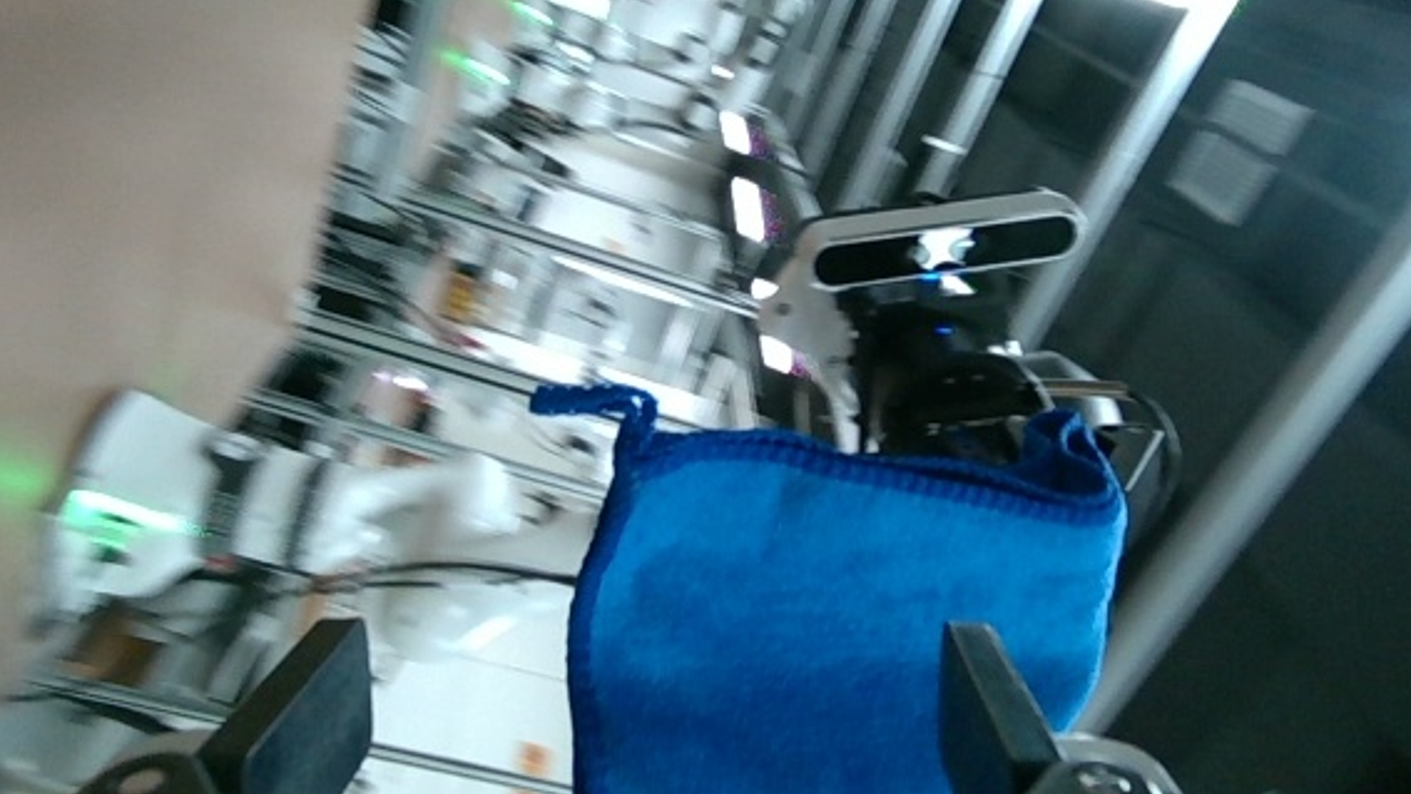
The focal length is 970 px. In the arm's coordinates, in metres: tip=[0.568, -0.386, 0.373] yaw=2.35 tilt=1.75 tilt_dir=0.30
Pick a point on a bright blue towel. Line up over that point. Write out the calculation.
Bright blue towel: at (772, 583)
Where the gripper would land: left of the picture
Offset right in the picture ≈ -0.013 m (measured in the arm's xy plane; from this camera angle, the point appears right of the landing spot)
Offset up in the picture ≈ -0.039 m
Picture right, in the arm's axes = (cos(yaw), sin(yaw)) = (cos(2.35), sin(2.35)) = (-0.703, 0.711)
Picture up, in the arm's axes = (-sin(yaw), cos(yaw)) = (-0.711, -0.703)
Move = offset right × picture right + offset up × picture up = -0.013 × (-0.703, 0.711) + (-0.039) × (-0.711, -0.703) = (0.037, 0.018) m
New position = tip + move = (0.568, -0.386) + (0.037, 0.018) = (0.605, -0.368) m
Length of the move = √(0.037² + 0.018²) = 0.041 m
Lined up to begin with (within 0.02 m)? 0.041 ≥ 0.02, so no
